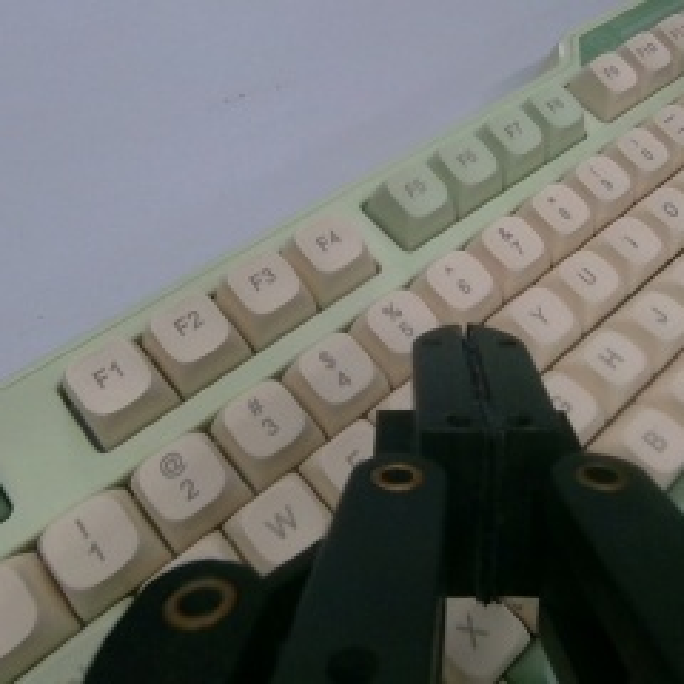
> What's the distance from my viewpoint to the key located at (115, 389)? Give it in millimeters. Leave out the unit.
125
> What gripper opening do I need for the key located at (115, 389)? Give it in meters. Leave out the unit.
0.016
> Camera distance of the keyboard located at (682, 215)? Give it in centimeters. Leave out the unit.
17.2
